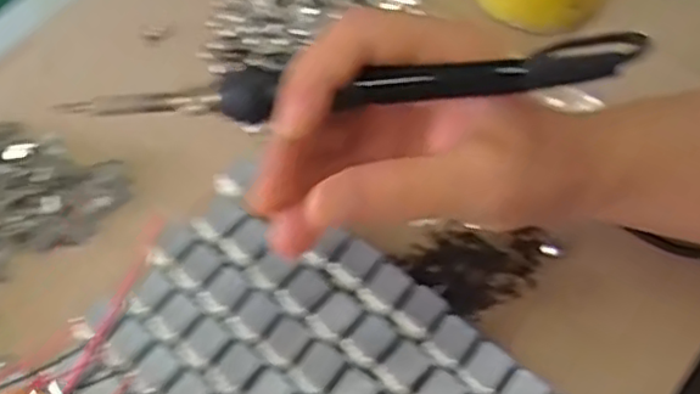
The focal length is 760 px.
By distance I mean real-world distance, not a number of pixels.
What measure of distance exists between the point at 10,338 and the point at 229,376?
0.12 meters

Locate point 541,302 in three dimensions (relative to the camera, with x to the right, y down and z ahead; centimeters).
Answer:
(9.5, 5.2, 38.6)

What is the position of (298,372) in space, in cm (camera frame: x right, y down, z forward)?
(-2.4, 8.1, 35.4)

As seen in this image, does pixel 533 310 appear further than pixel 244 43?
No

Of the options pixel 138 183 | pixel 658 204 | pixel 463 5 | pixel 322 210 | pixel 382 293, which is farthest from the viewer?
pixel 463 5

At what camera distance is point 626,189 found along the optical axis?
32.8 centimetres

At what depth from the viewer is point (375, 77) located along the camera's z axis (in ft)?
0.89

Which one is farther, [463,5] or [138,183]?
[463,5]

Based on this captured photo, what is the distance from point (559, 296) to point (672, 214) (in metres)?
0.07

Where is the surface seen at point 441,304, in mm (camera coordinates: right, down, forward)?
(43, 52, 370)

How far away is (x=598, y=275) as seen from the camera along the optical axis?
1.292ft

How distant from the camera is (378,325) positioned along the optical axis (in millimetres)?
365

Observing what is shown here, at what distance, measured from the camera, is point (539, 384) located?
1.153 ft

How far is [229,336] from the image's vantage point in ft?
1.19

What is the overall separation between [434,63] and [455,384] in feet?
0.51

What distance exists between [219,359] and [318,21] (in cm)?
20.9

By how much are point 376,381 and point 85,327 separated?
142mm

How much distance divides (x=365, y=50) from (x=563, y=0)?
0.22 meters

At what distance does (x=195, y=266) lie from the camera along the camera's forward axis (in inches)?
14.78

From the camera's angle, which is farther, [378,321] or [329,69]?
[378,321]

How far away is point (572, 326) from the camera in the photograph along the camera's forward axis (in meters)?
0.38

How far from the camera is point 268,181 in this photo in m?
0.27

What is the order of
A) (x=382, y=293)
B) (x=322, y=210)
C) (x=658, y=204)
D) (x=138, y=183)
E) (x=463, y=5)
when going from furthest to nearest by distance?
(x=463, y=5), (x=138, y=183), (x=382, y=293), (x=658, y=204), (x=322, y=210)
